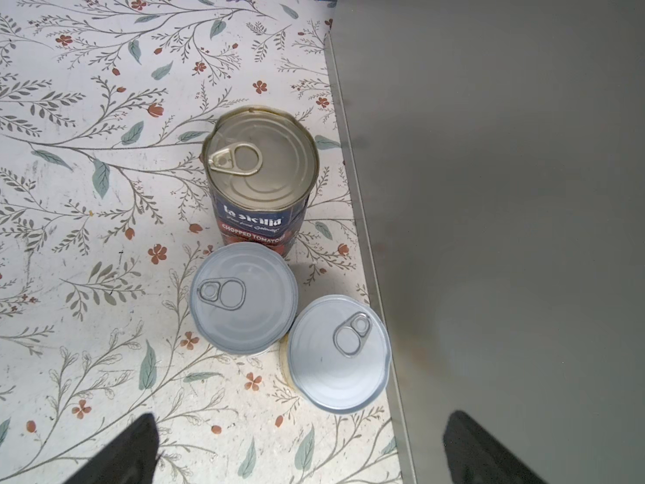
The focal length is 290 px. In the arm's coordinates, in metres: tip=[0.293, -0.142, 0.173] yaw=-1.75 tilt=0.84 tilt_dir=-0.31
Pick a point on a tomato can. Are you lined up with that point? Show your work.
Tomato can: pixel (261, 167)
Spot straight below the gripper: (271, 400)
Gap right in the picture: about -0.016 m
Gap up in the picture: about 0.132 m
Picture right, in the arm's axes = (cos(yaw), sin(yaw)) = (cos(-1.75), sin(-1.75)) = (-0.178, -0.984)
Picture up, in the arm's axes = (-sin(yaw), cos(yaw)) = (0.984, -0.178)
Move = gap right * picture right + gap up * picture up = -0.016 * (-0.178, -0.984) + 0.132 * (0.984, -0.178) = (0.133, -0.008) m
New position = tip + move = (0.293, -0.142) + (0.133, -0.008) = (0.426, -0.150) m
Distance to move = sqrt(0.133^2 + (-0.008)^2) = 0.133 m
Lined up (within 0.02 m)? 0.133 >= 0.02, so no
